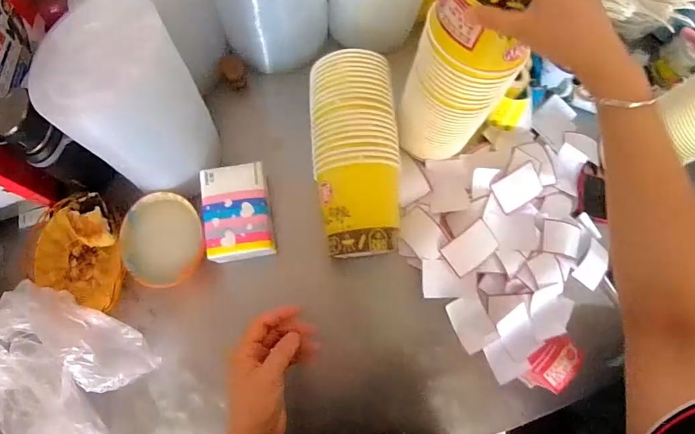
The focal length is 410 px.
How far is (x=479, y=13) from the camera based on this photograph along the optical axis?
303 millimetres

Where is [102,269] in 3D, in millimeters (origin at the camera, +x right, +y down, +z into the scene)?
(-359, 74, 521)

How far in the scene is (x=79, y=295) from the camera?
0.503m

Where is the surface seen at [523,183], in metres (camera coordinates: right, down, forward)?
(0.264, -0.051, 0.581)

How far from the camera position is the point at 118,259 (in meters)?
0.505

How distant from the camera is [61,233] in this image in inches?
20.52

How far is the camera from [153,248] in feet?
1.650

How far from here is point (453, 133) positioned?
21.59 inches

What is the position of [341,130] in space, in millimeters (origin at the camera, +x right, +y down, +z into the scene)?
(-8, -108, 509)

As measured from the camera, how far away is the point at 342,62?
0.514 m

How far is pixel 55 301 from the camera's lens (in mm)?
432

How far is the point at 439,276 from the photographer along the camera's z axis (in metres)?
0.557
